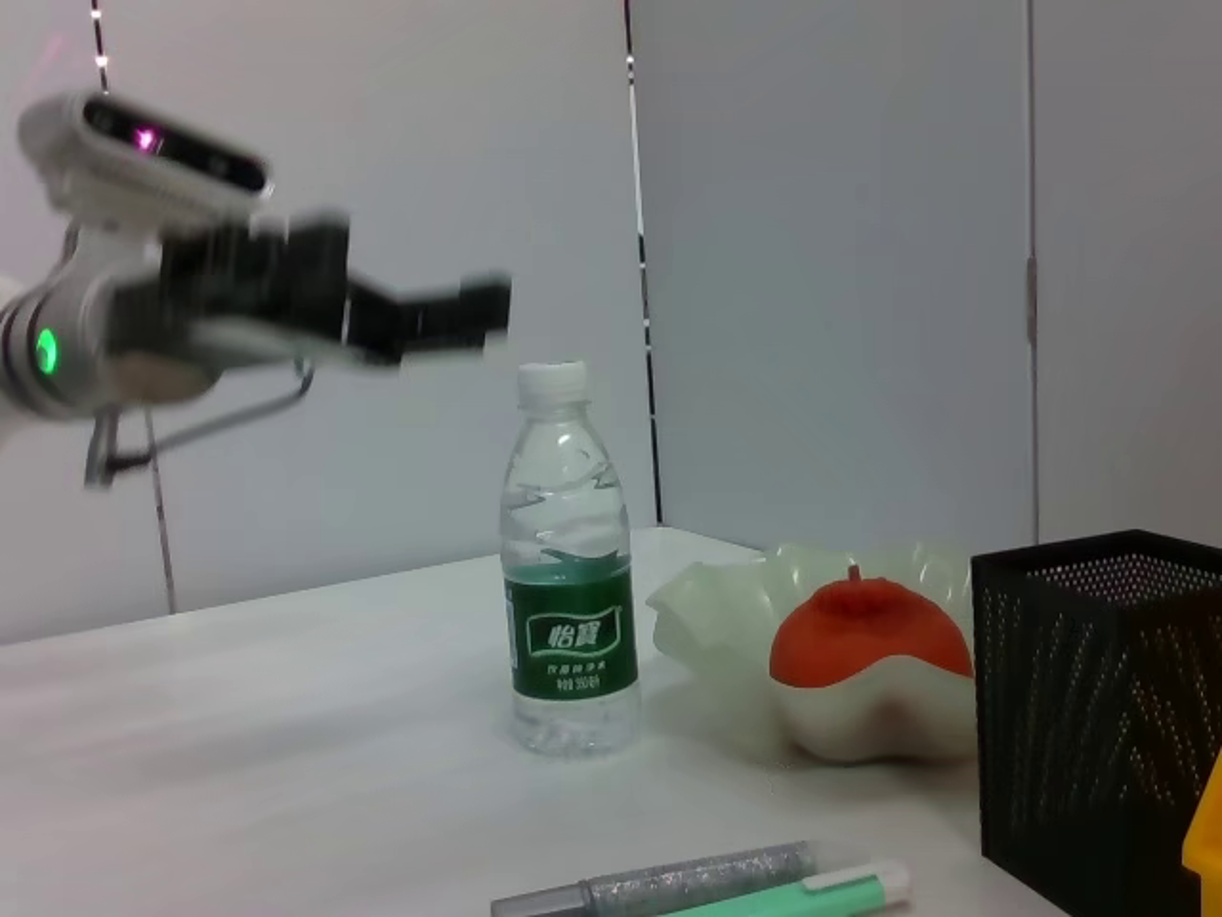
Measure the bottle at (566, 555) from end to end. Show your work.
Actual span ≈ 17.7 cm
Edge pixels: (555, 366), (578, 755)
Apparent span = √((578 − 555)² + (755 − 366)²) = 390 px
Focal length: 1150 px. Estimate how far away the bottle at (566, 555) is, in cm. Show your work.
Depth = focal length × actual span / apparent span = 1150 × 17.7 / 390 = 52.2 cm
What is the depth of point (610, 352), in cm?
100.7
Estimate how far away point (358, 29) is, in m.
0.880
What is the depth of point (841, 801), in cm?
47.2
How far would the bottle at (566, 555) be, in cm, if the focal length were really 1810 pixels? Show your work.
Depth = focal length × actual span / apparent span = 1810 × 17.7 / 390 = 82.1 cm
